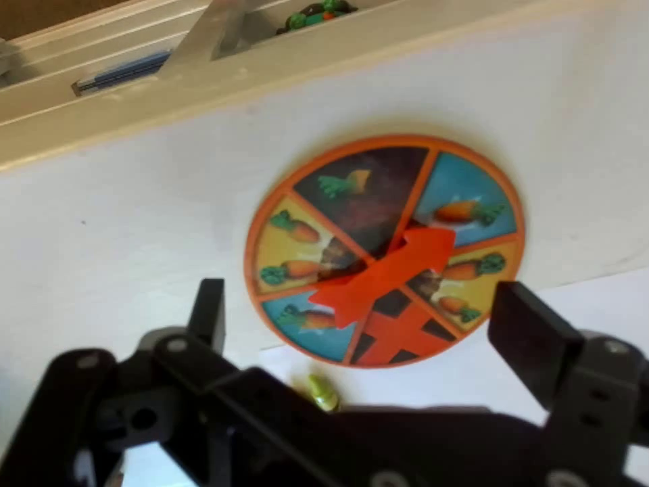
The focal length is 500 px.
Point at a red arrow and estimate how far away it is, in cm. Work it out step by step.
Pixel: (387, 273)
Edges: (332, 309), (454, 232)
Span in pixels = sqrt((454 - 332)**2 + (309 - 232)**2) = 144 px
True span ~ 5.0 cm
Distance = focal length * true span / span in pixels = 500 * 5.0 / 144 = 17.4 cm
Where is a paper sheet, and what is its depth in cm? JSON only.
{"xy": [638, 311], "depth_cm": 18.9}
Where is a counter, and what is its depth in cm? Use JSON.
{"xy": [111, 222], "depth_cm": 16.5}
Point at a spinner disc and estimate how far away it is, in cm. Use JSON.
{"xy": [375, 237], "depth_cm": 16.7}
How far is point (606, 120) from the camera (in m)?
0.147
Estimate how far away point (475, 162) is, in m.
0.152
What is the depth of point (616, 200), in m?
0.163
